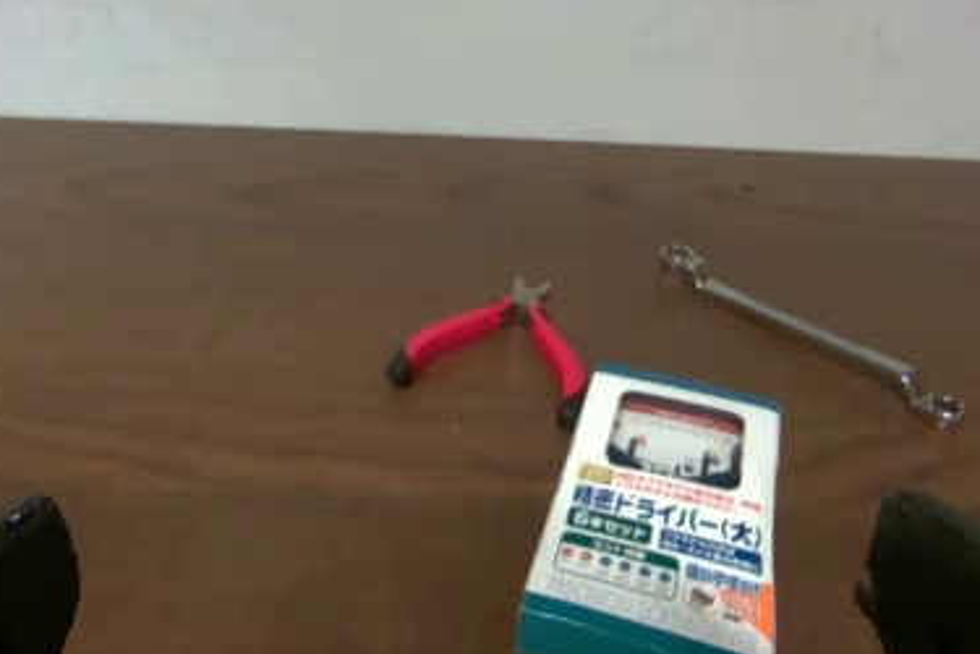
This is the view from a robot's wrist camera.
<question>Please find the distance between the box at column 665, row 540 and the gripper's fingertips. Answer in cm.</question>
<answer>20.9 cm.</answer>
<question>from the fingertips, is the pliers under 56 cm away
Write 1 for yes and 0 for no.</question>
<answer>1</answer>
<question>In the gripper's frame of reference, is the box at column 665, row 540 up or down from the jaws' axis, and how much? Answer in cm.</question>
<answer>Down 13.3 cm.</answer>
